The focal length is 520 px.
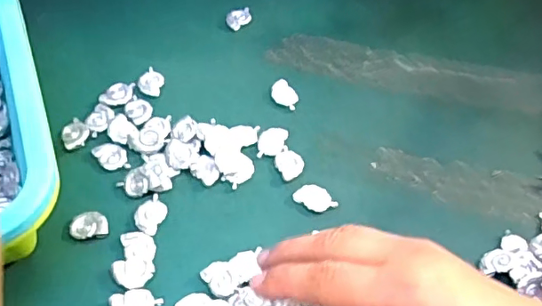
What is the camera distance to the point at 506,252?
329 millimetres

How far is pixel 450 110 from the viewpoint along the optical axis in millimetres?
406

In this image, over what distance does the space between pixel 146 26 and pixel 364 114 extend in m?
0.20

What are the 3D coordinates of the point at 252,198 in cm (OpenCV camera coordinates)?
(-1.2, 3.1, 34.8)

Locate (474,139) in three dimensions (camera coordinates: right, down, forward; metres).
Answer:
(0.154, -0.010, 0.393)

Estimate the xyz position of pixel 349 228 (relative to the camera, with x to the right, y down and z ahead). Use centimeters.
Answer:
(4.2, 4.0, 27.4)

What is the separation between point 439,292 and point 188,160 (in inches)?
7.51

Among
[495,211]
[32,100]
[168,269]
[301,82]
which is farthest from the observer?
[301,82]

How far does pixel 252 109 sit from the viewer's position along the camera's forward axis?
15.47 inches

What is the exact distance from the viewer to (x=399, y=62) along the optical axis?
43.2cm

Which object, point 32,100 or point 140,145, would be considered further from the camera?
point 140,145

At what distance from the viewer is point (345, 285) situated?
22.9 centimetres

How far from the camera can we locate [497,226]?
350 mm

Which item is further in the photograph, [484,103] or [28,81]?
[484,103]

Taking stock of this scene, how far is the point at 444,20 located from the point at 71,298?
383 mm

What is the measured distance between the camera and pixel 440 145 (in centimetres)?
38.5

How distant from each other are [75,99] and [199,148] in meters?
0.10

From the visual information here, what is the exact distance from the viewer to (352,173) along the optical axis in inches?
14.36

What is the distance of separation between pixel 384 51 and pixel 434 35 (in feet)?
0.17

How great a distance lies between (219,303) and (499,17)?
37.4 cm

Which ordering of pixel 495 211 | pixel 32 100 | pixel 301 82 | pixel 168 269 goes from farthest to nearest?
pixel 301 82
pixel 495 211
pixel 168 269
pixel 32 100

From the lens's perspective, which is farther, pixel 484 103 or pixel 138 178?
pixel 484 103

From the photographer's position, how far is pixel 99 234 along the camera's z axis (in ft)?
1.06
